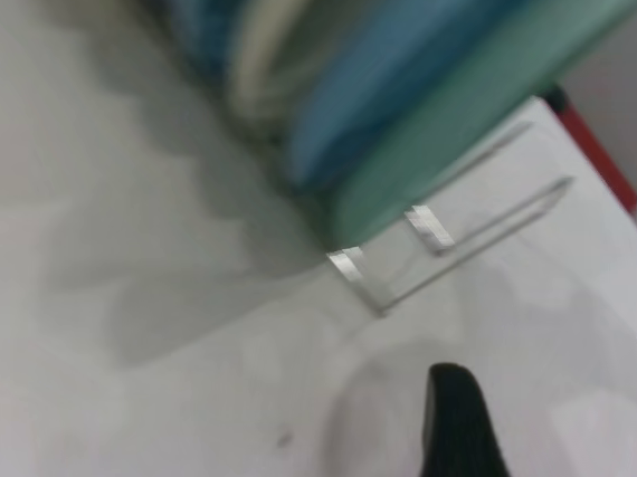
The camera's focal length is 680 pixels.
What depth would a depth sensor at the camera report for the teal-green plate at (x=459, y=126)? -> It's 9.6 inches away.
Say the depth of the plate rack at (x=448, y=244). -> The depth is 17.4 inches.
